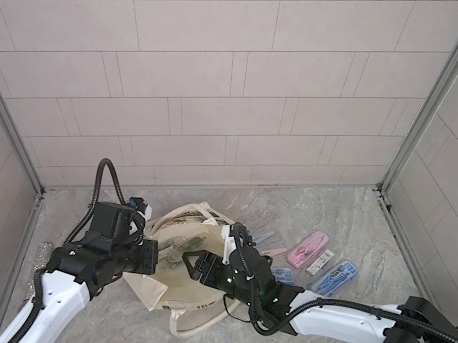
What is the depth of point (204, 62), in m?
0.922
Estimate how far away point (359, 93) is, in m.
0.992
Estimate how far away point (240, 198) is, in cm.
118.4
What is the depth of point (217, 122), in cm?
106.3
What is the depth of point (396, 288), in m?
0.972
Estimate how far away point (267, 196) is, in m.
1.192
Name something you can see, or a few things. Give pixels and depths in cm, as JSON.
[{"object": "pink compass set case", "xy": [299, 259], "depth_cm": 102.3}, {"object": "clear plastic stationery box", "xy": [325, 257], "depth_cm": 101.3}]
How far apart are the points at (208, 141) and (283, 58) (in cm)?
31.5
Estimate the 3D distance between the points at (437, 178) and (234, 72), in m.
0.629
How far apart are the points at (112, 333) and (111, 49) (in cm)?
70.0
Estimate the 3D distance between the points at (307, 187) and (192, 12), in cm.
64.8
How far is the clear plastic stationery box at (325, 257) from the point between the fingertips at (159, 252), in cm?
49.1
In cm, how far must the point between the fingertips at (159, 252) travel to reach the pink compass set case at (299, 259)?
43.5
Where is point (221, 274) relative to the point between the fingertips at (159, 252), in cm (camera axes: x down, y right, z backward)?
3.8, 13.0, 6.0
